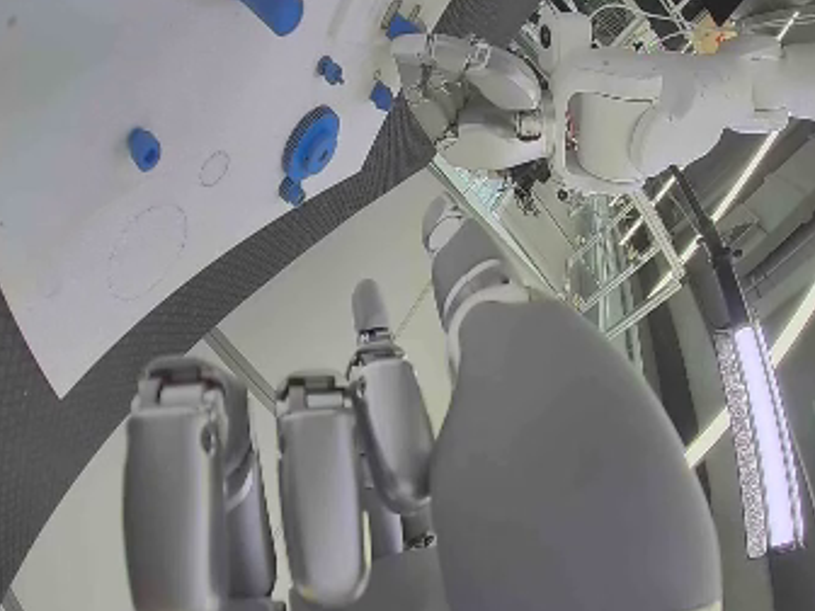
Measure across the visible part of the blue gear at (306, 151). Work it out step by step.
Physical span ≈ 7.9 cm
Edge pixels: (279, 193), (333, 113)
Apparent span = √((333 − 279)² + (193 − 113)²) = 97 px
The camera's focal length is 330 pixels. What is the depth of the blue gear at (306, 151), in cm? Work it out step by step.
Depth = focal length × physical span ÷ apparent span = 330 × 7.9 ÷ 97 = 26.9 cm
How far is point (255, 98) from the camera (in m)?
0.17
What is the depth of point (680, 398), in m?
2.41
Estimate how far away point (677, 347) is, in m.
2.65
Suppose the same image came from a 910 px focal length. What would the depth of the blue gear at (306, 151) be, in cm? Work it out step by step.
Depth = focal length × physical span ÷ apparent span = 910 × 7.9 ÷ 97 = 74.1 cm
